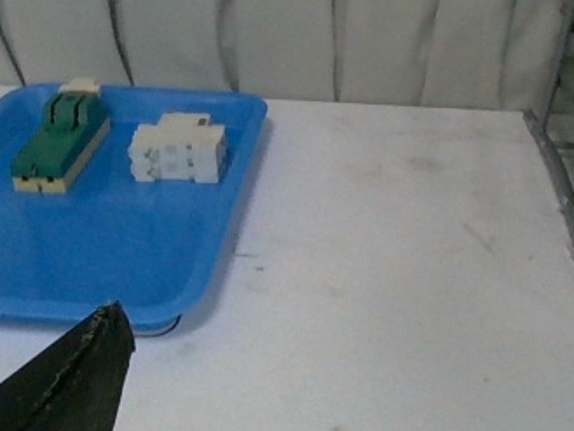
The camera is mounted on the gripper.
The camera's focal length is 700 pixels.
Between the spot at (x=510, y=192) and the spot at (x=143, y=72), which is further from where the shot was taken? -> the spot at (x=143, y=72)
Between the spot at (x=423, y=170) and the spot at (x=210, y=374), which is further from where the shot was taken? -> the spot at (x=423, y=170)
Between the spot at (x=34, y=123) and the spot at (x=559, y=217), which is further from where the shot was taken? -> the spot at (x=34, y=123)
